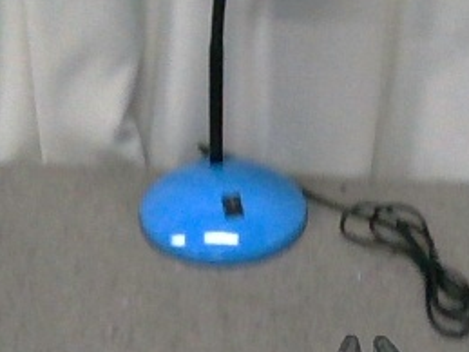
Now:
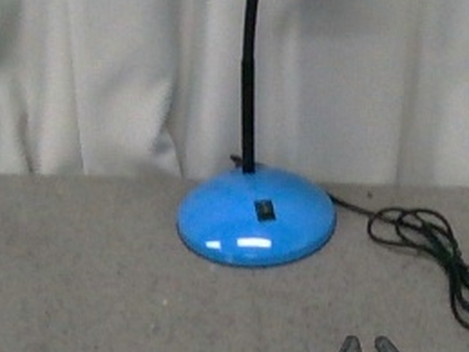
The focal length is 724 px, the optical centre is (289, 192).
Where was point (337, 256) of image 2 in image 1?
[308, 255]
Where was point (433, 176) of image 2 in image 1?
[410, 171]
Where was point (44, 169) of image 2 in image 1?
[0, 156]
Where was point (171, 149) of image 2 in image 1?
[134, 137]
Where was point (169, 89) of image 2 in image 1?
[133, 74]
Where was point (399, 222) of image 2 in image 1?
[373, 218]
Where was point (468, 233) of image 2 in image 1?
[445, 231]
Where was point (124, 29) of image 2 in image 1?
[84, 10]
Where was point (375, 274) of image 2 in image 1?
[348, 275]
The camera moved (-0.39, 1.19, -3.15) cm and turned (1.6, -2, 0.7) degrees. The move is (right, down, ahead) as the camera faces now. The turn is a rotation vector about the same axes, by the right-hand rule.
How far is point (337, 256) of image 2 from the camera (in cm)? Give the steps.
In image 1: (308, 255)
Lens distortion: small
Without the rotation = (308, 255) rotated by (-1.6, 2, -0.7) degrees = (334, 275)
Shift in y = 275 - 256 = 19 px
Pixels from centre = 275 - 192 = 83 px
Depth = (focal length · move down - pixels from centre · move ahead) / shift = (724 · 1.19 - 83 · (-3.15)) / 19 = (861.56 - (-261.45)) / 19 = 1123.01 / 19 = 59.1 cm
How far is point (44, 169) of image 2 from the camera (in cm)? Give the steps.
In image 1: (0, 156)
Lens distortion: small
Without the rotation = (0, 156) rotated by (-1.6, 2, -0.7) degrees = (29, 180)
Shift in x = 29 - 44 = -15 px
Pixels from centre = 29 - 289 = -260 px
Depth = (focal length · move right - pixels from centre · move ahead) / shift = (724 · (-0.39) - (-260) · (-3.15)) / (-15) = (-282.36 - 819) / (-15) = -1101.36 / (-15) = 73.4 cm
